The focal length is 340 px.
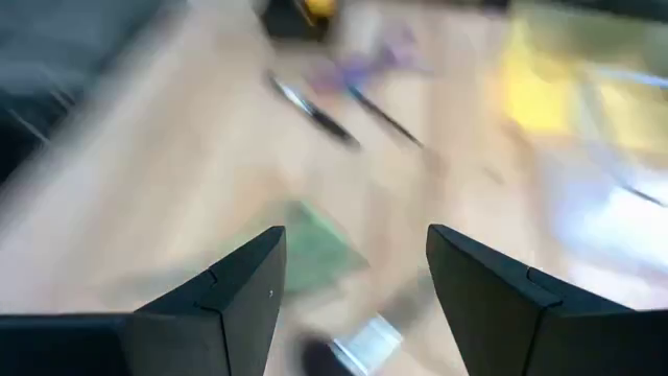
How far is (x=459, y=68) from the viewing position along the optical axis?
46.9 centimetres

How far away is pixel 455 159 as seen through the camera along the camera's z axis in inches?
14.60

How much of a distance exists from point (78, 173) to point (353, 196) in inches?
10.28

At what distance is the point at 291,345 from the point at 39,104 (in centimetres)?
31.0

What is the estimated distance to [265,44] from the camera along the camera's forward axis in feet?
1.510

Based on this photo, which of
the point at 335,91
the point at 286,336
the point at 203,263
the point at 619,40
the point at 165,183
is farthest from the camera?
the point at 619,40

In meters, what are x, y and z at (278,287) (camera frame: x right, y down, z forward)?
(-0.015, 0.027, 0.091)

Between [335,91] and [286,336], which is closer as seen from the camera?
[286,336]

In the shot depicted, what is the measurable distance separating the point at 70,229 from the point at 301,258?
198 millimetres

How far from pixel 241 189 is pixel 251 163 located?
3.3 cm

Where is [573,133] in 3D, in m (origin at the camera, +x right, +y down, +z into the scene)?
(0.292, -0.063, 0.409)

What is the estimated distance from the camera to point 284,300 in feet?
0.881

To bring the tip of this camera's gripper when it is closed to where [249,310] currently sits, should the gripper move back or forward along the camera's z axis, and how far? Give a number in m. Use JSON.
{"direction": "back", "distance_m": 0.038}

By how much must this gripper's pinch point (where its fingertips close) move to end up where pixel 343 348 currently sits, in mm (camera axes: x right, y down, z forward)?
(-2, 102, 142)

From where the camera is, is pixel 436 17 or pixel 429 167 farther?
pixel 436 17

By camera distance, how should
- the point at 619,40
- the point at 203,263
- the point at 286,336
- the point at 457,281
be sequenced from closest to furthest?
the point at 457,281 < the point at 286,336 < the point at 203,263 < the point at 619,40

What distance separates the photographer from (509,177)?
363mm

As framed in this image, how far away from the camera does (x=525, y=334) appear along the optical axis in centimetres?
6.6

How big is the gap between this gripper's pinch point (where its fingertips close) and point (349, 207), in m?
0.215

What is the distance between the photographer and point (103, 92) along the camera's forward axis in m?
0.383

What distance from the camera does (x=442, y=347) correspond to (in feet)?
0.848

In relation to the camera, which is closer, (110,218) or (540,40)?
(110,218)

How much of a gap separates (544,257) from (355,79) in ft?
0.937

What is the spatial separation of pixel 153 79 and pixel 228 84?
0.285ft

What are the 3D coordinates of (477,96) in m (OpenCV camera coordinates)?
(0.186, -0.114, 0.436)

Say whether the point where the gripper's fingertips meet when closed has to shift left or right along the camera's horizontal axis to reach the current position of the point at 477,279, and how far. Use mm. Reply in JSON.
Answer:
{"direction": "right", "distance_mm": 25}

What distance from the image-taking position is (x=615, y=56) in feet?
1.608
